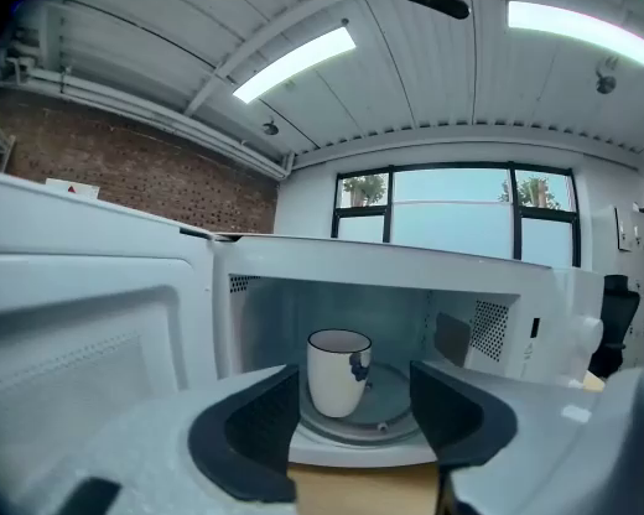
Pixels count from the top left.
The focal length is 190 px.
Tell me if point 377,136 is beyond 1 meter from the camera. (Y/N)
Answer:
Y
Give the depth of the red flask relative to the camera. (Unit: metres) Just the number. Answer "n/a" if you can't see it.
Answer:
n/a
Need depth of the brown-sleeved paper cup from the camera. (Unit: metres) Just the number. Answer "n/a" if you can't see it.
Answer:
n/a
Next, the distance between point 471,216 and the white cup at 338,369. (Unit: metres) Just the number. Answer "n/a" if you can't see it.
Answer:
2.58
